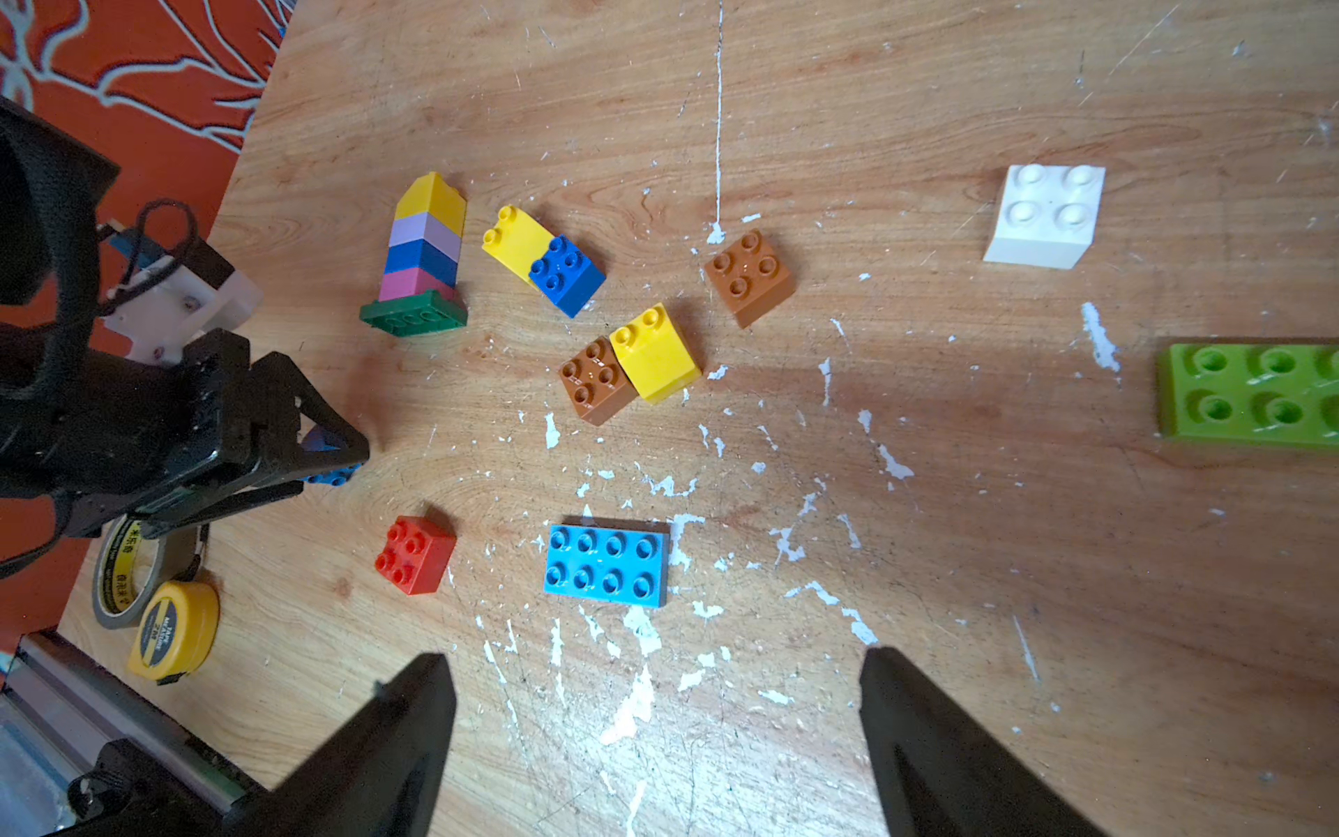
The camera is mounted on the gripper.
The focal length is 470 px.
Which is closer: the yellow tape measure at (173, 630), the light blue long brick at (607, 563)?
The light blue long brick

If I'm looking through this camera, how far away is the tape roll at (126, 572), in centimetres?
38.5 cm

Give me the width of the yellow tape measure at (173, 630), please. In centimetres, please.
5.4 cm

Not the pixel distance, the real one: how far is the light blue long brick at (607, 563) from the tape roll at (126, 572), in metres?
0.443 m

